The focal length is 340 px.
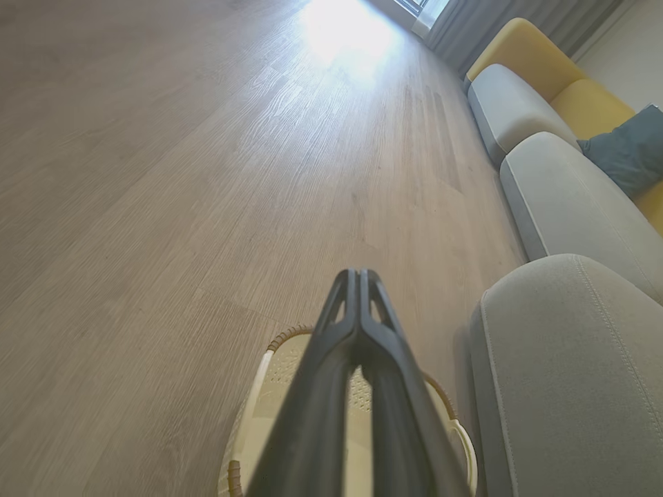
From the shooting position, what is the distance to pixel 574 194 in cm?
115.6

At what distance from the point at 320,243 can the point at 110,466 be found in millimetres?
515

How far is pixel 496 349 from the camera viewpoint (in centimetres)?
64.2

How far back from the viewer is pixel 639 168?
55.72 inches

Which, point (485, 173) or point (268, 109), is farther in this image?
point (485, 173)

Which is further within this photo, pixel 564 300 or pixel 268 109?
pixel 268 109

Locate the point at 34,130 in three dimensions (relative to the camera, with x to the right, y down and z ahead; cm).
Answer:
(-52.1, -20.7, 62.0)

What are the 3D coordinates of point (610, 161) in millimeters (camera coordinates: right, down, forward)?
(1377, -429, 1505)

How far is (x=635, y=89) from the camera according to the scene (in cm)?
209.3

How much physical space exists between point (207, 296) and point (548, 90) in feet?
9.48

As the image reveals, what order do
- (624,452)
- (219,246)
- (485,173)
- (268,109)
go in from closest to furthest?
(624,452)
(219,246)
(268,109)
(485,173)

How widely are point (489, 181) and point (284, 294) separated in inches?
54.15

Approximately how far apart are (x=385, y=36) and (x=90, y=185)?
2.49 meters

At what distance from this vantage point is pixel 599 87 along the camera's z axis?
205.4 centimetres

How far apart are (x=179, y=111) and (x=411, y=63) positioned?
79.14 inches

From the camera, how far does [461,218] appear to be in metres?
1.23

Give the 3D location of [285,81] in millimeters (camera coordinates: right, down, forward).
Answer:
(-162, -590, 1193)

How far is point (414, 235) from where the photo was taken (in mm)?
1002

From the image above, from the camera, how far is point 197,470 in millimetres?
436

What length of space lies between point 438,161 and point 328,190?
75.2 centimetres

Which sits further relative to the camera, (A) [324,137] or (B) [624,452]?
(A) [324,137]

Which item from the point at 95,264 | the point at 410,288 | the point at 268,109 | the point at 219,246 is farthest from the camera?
the point at 268,109

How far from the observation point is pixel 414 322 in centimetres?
77.4
